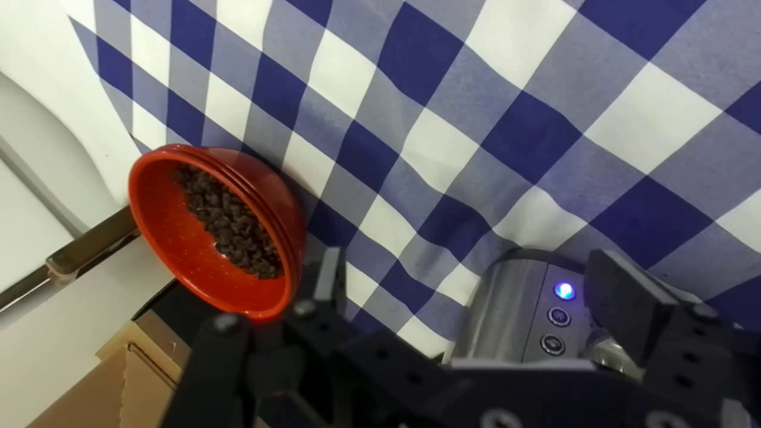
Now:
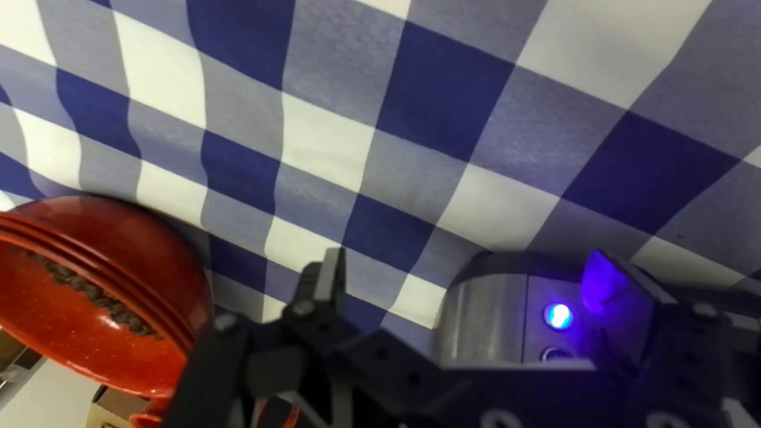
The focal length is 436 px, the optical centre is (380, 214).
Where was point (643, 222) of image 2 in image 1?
[640, 257]
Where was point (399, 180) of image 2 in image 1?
[481, 187]
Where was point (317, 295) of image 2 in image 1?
on the gripper
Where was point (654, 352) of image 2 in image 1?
on the gripper
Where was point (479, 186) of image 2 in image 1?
[533, 205]
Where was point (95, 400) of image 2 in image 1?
[134, 318]
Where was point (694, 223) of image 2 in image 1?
[675, 261]
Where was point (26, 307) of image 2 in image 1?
[161, 217]
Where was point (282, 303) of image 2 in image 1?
[351, 264]
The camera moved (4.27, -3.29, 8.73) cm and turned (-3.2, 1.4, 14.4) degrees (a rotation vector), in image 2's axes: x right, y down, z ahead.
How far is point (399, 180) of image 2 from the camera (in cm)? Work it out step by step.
In image 1: (481, 187)
Lens distortion: small
Corrected for the turn = (481, 187) rotated by (3.2, -1.4, -14.4) degrees = (458, 140)
Parallax in x = 458 - 399 = 59 px
Pixels from centre = 458 - 380 = 78 px
Depth = (focal length * move right - pixels from centre * move ahead) / parallax = (436 * 4.27 - 78 * 8.73) / 59 = (1861.72 - 680.94) / 59 = 1180.78 / 59 = 20.0 cm
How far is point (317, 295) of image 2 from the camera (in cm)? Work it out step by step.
In image 1: it moves with the camera, so can't triangulate
Depth by eye: about 12.5 cm
